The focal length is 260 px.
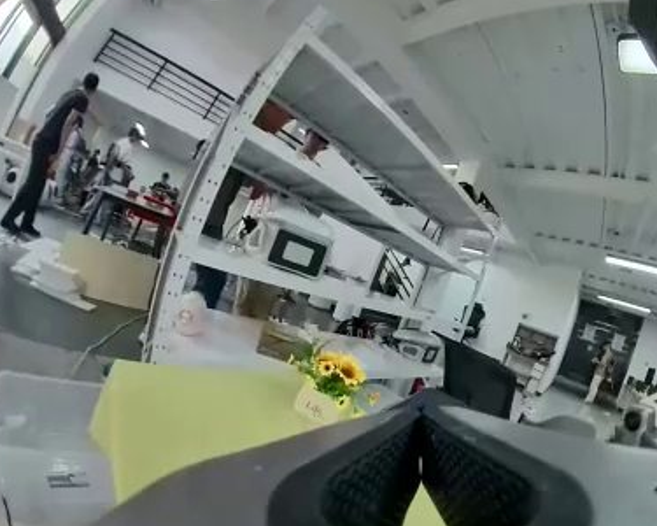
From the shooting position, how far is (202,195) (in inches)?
32.75

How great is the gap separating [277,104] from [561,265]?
5.150 metres

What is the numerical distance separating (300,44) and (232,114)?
22.22 inches

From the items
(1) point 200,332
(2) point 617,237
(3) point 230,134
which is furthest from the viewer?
(2) point 617,237

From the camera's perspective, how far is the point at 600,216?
2145 mm

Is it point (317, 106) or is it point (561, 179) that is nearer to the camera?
point (317, 106)

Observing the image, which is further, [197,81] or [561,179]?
[197,81]

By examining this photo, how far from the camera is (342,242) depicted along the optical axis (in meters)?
4.832

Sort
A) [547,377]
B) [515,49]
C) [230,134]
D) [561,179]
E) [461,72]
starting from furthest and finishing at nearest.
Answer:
1. [547,377]
2. [561,179]
3. [461,72]
4. [515,49]
5. [230,134]

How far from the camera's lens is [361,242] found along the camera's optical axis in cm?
463.8

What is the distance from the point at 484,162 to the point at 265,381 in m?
2.840

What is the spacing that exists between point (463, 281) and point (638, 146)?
4166mm

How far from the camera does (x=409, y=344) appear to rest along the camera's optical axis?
191.6 cm

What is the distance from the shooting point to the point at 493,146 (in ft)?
7.657

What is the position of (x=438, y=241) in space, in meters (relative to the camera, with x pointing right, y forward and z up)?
(1.051, 2.383, 0.225)

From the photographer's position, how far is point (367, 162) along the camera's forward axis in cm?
178.8

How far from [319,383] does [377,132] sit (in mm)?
1250

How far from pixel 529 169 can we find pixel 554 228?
1662 mm

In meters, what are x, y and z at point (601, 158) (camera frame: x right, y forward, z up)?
(2.365, 1.466, 1.039)

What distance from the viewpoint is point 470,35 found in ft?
4.372

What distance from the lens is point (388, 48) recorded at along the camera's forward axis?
1569 millimetres

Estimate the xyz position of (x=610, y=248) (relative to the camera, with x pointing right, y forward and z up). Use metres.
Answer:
(4.184, 2.509, 0.310)

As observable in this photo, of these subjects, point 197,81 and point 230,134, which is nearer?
point 230,134
